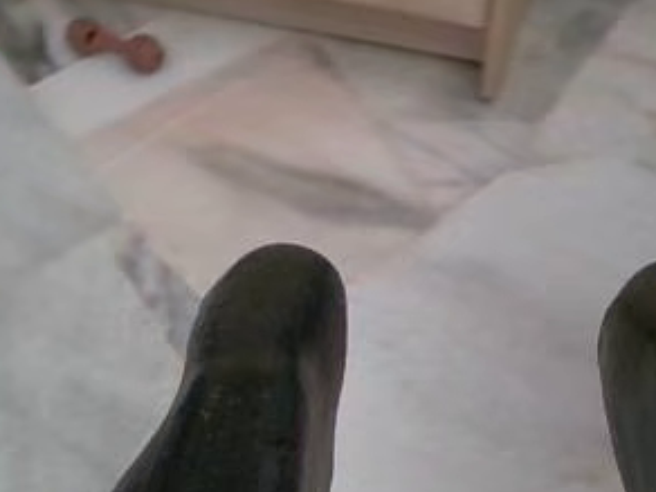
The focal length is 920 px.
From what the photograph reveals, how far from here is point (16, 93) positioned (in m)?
0.979

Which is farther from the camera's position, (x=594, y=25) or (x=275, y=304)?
(x=594, y=25)

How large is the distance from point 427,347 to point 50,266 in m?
0.347

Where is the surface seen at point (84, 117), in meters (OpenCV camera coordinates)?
(-0.246, -0.130, 0.952)

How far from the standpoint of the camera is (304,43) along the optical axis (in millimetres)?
1018

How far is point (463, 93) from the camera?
3.167ft

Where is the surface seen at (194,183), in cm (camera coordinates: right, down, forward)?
(-12.8, -6.0, 89.4)

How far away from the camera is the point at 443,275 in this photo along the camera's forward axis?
0.815 meters

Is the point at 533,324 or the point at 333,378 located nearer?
the point at 333,378

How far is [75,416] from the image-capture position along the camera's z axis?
29.24 inches

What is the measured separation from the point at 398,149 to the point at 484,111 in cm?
10.7

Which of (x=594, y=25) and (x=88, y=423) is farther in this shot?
(x=594, y=25)

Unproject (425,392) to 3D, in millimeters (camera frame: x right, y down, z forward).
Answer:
(80, 120, 738)

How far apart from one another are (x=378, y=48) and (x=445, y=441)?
0.482 m

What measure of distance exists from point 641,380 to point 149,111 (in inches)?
35.70

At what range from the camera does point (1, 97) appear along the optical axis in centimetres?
97.4

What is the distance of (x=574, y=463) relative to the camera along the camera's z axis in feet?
2.265

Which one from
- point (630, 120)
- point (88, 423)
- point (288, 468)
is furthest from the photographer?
point (630, 120)

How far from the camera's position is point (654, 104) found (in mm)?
949

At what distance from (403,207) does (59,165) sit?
338mm

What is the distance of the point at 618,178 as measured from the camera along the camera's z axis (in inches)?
34.76

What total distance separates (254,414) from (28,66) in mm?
1009

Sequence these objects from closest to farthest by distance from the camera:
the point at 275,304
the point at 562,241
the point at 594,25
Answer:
1. the point at 275,304
2. the point at 562,241
3. the point at 594,25
